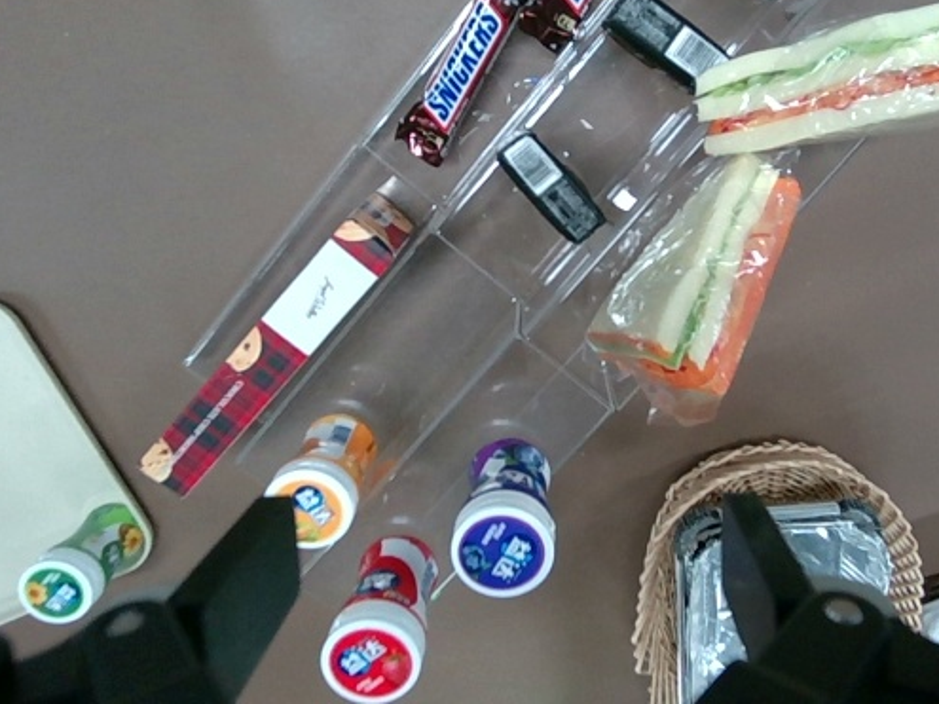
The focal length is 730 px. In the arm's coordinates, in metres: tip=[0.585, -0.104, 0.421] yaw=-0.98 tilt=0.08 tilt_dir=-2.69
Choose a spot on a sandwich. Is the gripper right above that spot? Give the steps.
Sandwich: pixel (919, 67)
Where the gripper would land: (557, 203)
Gap right in the image: about 0.171 m
Gap up in the image: about 0.092 m
Image right, in the arm's axes = (cos(yaw), sin(yaw)) = (cos(-0.98), sin(-0.98)) = (0.557, -0.830)
Image up, in the arm's axes = (-sin(yaw), cos(yaw)) = (0.830, 0.557)
Move = gap right * image right + gap up * image up = 0.171 * (0.557, -0.830) + 0.092 * (0.830, 0.557) = (0.172, -0.091) m
New position = tip + move = (0.585, -0.104) + (0.172, -0.091) = (0.757, -0.195) m
Length of the move = sqrt(0.172^2 + (-0.091)^2) = 0.195 m
Lined up (within 0.02 m)? 0.195 >= 0.02, so no
